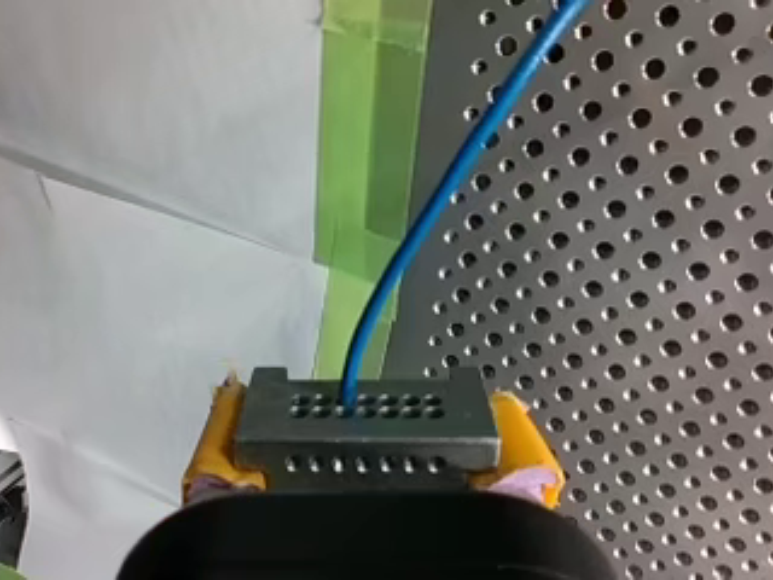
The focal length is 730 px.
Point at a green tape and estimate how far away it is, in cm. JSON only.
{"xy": [375, 30], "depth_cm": 32.8}
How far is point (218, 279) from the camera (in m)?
0.43
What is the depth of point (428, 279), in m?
0.37
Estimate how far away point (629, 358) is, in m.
0.35
